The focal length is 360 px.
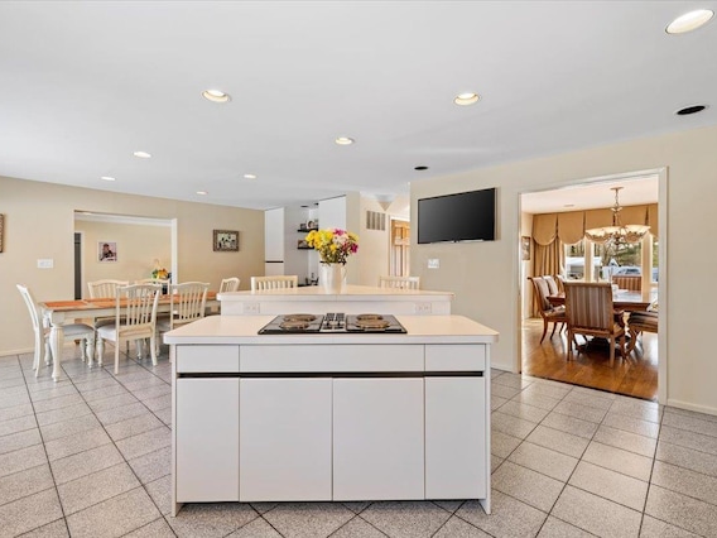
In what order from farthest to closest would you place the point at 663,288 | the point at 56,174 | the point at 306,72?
the point at 56,174 > the point at 663,288 > the point at 306,72

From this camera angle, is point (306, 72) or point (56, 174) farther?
point (56, 174)

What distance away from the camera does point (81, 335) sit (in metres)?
3.86

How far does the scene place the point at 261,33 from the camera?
166 centimetres

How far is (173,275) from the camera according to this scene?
237 inches

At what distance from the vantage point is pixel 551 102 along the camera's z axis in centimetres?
240

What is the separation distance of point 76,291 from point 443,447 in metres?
8.70

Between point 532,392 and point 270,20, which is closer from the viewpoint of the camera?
point 270,20

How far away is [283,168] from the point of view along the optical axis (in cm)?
403

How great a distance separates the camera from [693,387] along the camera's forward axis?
9.66 ft

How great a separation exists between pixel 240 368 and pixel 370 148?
7.90ft

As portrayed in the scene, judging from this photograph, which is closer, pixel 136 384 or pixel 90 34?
pixel 90 34

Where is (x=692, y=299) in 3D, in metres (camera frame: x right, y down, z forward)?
(2.67, 0.25, 2.93)

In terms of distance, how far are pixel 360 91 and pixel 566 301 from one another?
12.7 ft

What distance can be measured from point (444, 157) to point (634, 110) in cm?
149

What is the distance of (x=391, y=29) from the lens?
5.41 ft

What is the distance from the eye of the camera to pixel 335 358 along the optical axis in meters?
1.68

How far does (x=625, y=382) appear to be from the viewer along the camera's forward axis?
3606mm

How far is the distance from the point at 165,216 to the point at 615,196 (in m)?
7.38

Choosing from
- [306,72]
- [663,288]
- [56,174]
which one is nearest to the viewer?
[306,72]

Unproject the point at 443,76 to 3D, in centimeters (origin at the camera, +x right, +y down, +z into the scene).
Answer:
(49, -111, 206)

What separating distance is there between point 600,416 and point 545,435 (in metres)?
0.66

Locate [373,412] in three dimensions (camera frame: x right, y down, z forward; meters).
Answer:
(0.07, 0.68, 1.68)
